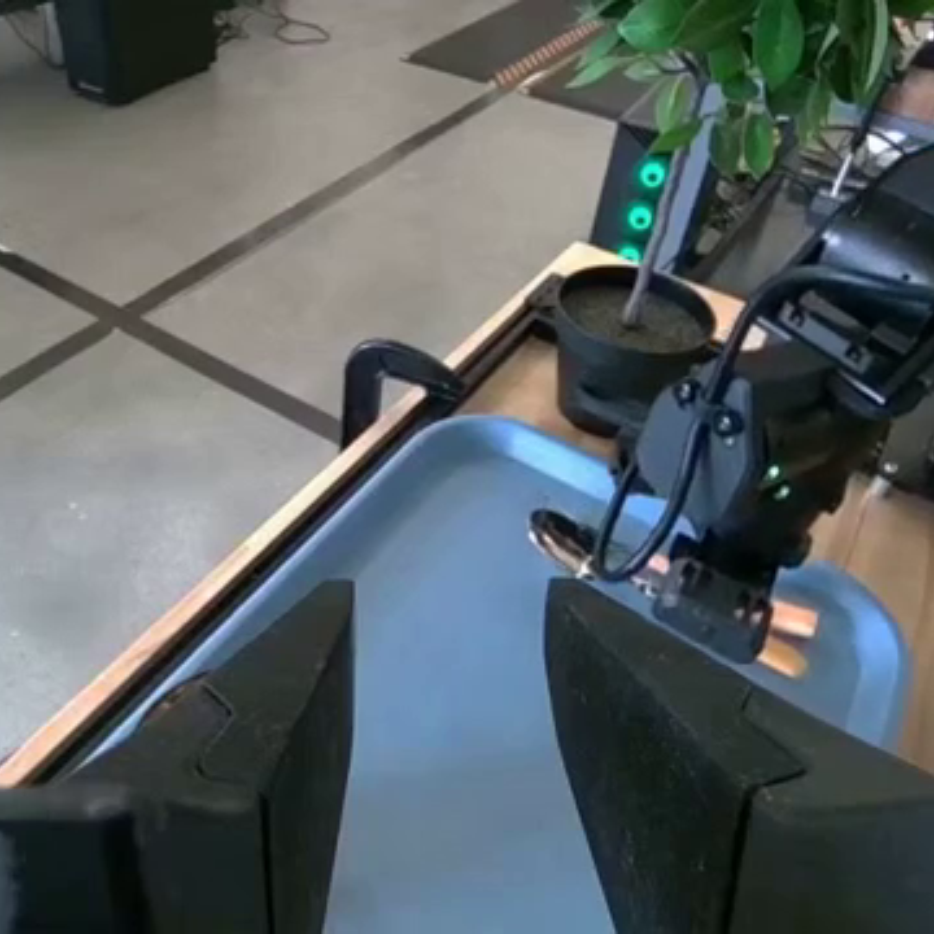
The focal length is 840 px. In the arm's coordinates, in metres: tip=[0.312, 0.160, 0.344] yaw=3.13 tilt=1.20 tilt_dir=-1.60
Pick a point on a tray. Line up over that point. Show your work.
Tray: pixel (463, 844)
Going straight down, the gripper lands: below the image
Offset right in the image ≈ 0.044 m
Offset up in the image ≈ 0.132 m
Image right, in the arm's axes = (cos(yaw), sin(yaw)) = (cos(3.13), sin(3.13)) = (-1.000, 0.012)
Image up, in the arm's axes = (-sin(yaw), cos(yaw)) = (-0.012, -1.000)
Move = offset right · image right + offset up · image up = 0.044 · (-1.000, 0.012) + 0.132 · (-0.012, -1.000) = (-0.046, -0.131) m
Goal = tip + move = (0.312, 0.160) + (-0.046, -0.131) = (0.266, 0.029) m
Length of the move = √((-0.046)² + (-0.131)²) = 0.139 m
Already lined up (within 0.02 m)? 0.139 ≥ 0.02, so no
